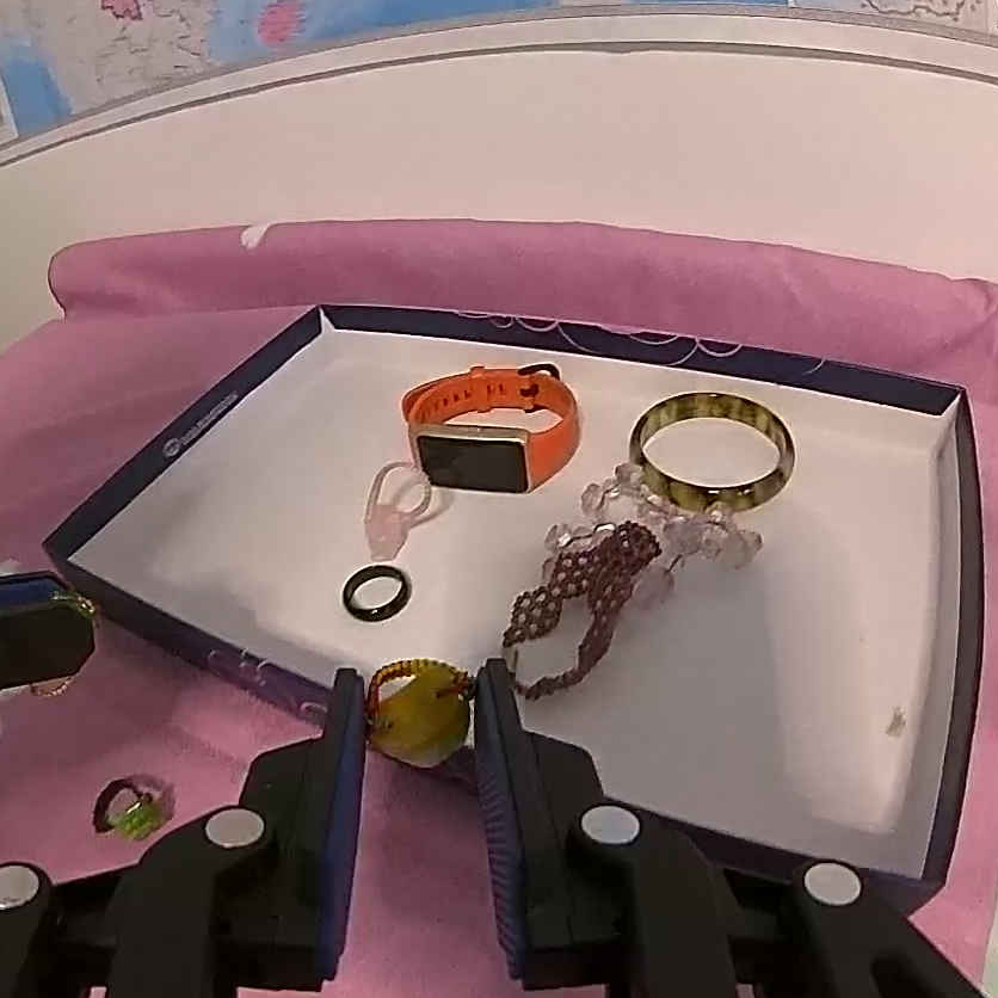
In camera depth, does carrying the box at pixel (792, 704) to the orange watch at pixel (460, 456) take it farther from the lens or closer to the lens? Farther
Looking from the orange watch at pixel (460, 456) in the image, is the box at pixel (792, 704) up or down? Down
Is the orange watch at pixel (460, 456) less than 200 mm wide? Yes
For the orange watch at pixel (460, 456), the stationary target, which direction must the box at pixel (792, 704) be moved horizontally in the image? Left
